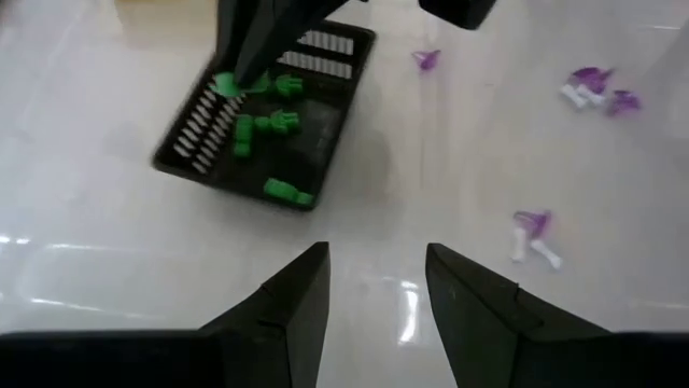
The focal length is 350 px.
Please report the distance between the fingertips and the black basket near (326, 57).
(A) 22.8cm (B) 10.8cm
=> (A) 22.8cm
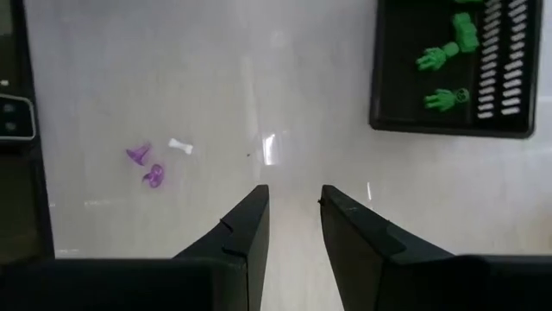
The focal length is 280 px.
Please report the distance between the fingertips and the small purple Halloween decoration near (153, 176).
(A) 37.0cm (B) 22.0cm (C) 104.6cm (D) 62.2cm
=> (B) 22.0cm
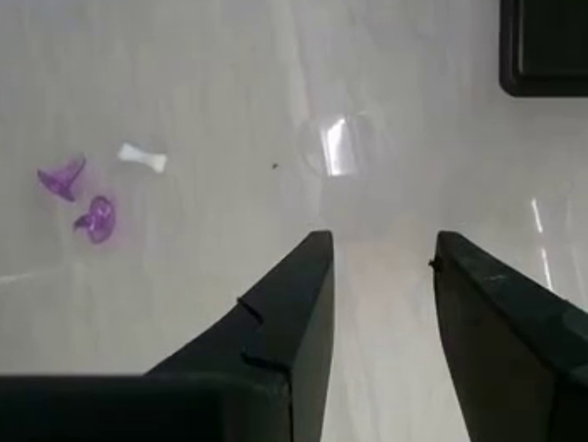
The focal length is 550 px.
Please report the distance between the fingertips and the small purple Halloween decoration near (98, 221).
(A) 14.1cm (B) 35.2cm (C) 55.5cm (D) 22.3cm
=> (D) 22.3cm
